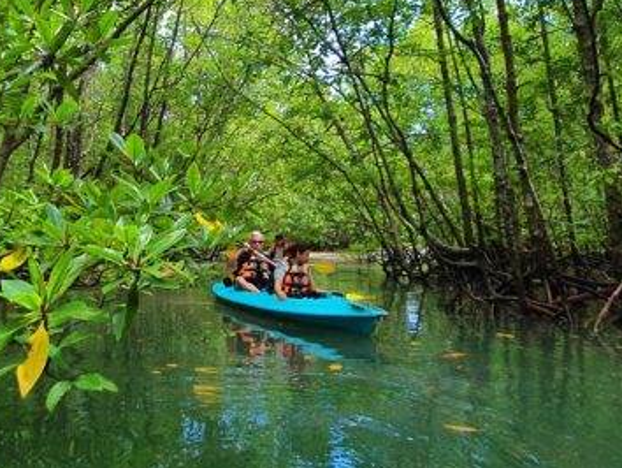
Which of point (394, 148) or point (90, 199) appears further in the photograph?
point (394, 148)

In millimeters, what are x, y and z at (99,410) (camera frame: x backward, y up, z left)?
(-4351, -1237, 1556)

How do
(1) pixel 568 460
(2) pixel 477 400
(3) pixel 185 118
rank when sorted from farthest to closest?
(3) pixel 185 118 → (2) pixel 477 400 → (1) pixel 568 460

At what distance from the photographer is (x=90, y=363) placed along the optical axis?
5855 millimetres

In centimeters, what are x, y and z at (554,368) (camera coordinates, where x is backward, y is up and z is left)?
(-646, -122, -229)

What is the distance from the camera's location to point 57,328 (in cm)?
139

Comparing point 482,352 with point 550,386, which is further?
point 482,352

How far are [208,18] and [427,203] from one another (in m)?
8.10

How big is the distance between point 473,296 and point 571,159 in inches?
112

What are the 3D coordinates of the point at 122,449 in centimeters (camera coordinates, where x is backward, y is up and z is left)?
(-370, -126, 117)

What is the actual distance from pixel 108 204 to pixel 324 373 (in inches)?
181

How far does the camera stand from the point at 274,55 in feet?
31.3

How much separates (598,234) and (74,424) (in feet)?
44.3

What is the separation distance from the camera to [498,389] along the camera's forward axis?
5.59 meters

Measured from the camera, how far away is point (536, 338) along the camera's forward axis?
816 cm

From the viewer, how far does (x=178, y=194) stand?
185 centimetres

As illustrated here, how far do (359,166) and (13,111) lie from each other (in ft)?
32.1

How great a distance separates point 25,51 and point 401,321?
906cm

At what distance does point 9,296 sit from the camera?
119cm

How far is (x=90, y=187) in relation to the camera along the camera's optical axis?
1.80 metres

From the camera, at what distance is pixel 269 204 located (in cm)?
1753

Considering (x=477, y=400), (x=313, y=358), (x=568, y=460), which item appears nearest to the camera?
(x=568, y=460)
